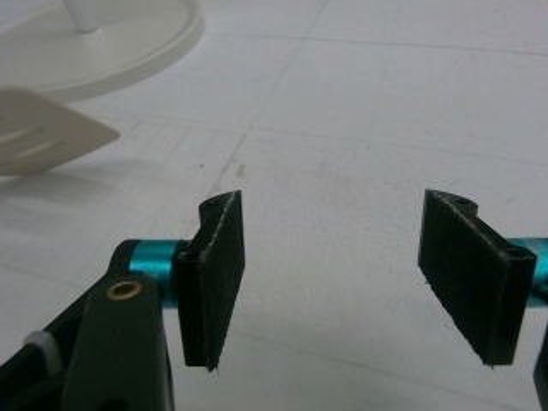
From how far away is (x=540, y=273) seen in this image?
0.230ft

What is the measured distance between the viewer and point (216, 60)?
302mm

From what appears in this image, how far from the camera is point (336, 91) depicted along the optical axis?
0.837 feet

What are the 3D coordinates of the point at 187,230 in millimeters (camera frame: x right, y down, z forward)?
(-43, 12, 188)

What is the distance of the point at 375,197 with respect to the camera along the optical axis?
18.7 cm

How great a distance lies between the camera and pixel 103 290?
0.069 m

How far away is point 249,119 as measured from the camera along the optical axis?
0.244m

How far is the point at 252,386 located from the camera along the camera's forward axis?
0.445 feet

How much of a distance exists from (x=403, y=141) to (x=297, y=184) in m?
0.069

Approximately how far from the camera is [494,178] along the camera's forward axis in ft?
0.611

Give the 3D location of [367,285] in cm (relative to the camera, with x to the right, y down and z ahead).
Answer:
(4.0, 3.4, 15.6)

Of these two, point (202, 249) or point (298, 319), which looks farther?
point (298, 319)

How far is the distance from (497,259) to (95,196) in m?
0.204

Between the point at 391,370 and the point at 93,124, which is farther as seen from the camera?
the point at 93,124

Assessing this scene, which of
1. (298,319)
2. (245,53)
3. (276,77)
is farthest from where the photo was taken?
(245,53)

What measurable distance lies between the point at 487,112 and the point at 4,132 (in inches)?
10.65

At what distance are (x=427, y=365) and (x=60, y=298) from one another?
6.16 inches
